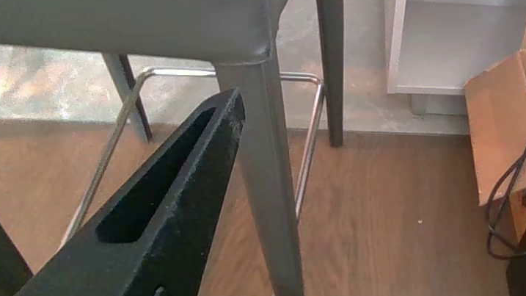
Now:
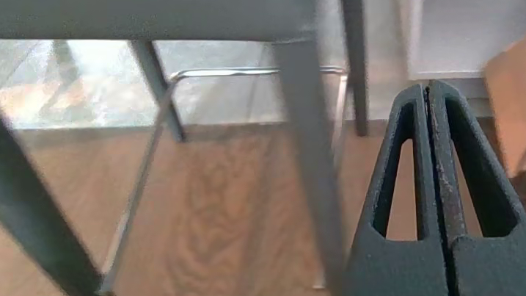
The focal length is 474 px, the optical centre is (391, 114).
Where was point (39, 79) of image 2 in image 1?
[3, 64]
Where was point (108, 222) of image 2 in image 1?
[59, 222]
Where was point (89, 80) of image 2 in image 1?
[56, 69]
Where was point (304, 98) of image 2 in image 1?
[252, 123]
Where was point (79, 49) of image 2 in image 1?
hidden
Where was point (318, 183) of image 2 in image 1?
[268, 211]
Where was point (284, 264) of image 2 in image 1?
[241, 279]
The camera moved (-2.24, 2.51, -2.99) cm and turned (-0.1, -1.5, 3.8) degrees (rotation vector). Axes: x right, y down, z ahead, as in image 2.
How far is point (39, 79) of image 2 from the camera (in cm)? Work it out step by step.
In image 1: (3, 64)
Lens distortion: too large to triangulate
Depth ~ 109.6 cm
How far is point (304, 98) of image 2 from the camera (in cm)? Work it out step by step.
In image 1: (252, 123)
Lens distortion: small
Corrected for the turn = (252, 123) rotated by (0.1, 1.5, -3.8) degrees = (266, 131)
Parallax in x = 266 - 304 = -38 px
Pixels from centre = 266 - 391 = -125 px
Depth = (focal length * move right - pixels from centre * move ahead) / parallax = (474 * (-2.24) - (-125) * (-2.99)) / (-38) = (-1061.76 - 373.75) / (-38) = -1435.51 / (-38) = 37.8 cm
